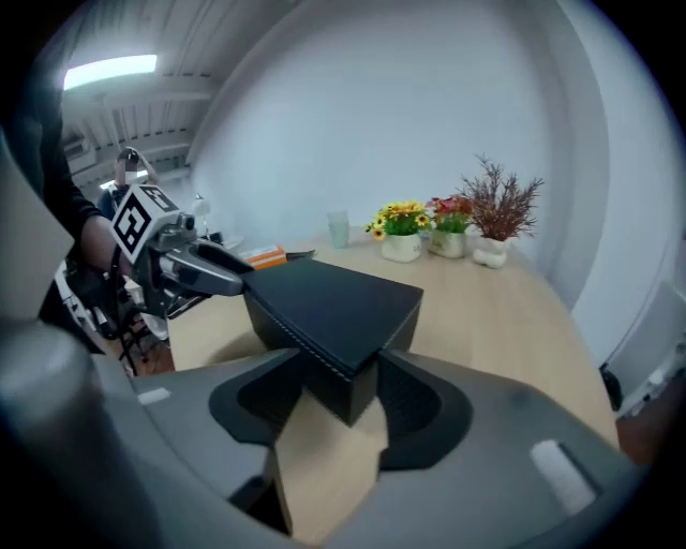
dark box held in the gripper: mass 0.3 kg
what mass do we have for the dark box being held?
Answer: 0.3 kg
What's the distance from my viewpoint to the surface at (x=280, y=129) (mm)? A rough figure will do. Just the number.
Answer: 1013
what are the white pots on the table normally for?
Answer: They're for holding plants or flower arrangements as decoration.
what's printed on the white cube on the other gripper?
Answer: It has black and white square fiducial-style markers on its faces.
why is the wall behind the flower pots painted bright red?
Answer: It isn't red, the wall behind the pots is plain white.
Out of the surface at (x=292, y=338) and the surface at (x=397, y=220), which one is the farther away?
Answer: surface at (x=397, y=220)
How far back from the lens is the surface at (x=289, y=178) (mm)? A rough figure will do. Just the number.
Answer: 1152
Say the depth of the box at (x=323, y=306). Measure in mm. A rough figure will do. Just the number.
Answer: 117
